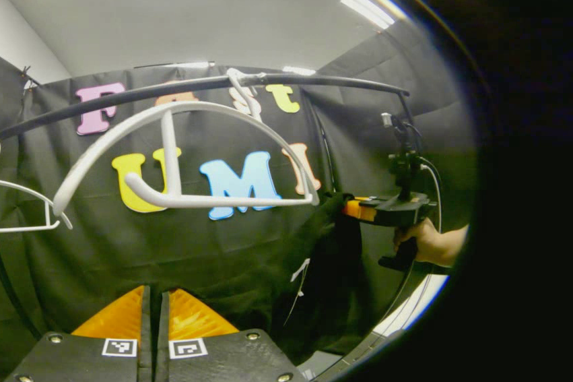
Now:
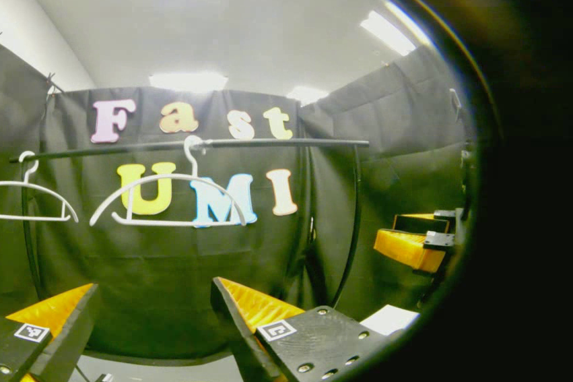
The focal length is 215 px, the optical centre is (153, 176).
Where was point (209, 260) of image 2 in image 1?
[235, 256]
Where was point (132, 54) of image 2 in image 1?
[111, 46]
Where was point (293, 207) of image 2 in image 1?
[317, 184]
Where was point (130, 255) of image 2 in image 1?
[140, 263]
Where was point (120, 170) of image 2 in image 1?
[115, 162]
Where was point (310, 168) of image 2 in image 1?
[324, 141]
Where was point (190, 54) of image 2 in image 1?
[173, 40]
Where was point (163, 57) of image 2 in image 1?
[145, 47]
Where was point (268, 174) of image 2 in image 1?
[284, 150]
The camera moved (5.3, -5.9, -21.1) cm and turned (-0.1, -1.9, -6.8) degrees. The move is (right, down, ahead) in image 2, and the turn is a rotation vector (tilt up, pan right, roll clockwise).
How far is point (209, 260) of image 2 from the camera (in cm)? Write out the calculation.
Same point in image 1: (235, 256)
Lens distortion: too large to triangulate
Depth by eye ~ 110.7 cm
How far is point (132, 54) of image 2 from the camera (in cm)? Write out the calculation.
Same point in image 1: (111, 46)
Lens distortion: too large to triangulate
Depth by eye ~ 246.5 cm
